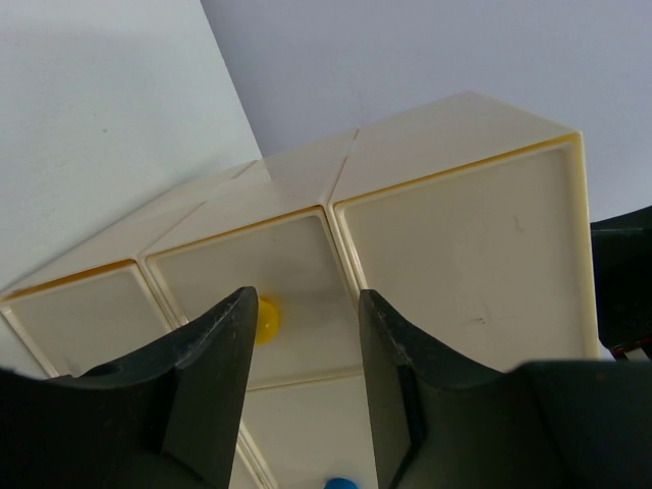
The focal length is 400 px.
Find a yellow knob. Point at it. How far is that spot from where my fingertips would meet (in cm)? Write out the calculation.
Where the fingertips would meet: pixel (307, 296), depth ~ 14.9 cm
Yellow knob: pixel (268, 315), depth ~ 15.9 cm
Forward = object depth - fingertip depth = 15.9 - 14.9 = 1.0 cm
Right of the fingertips ~ -1.6 cm
Down from the fingertips ~ 0.9 cm
Total distance = sqrt(forward**2 + right**2 + down**2) = sqrt(1.0**2 + (-1.6)**2 + 0.9**2) = 2.1 cm
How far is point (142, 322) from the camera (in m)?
0.17
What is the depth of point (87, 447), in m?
0.05
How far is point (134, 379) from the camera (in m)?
0.06
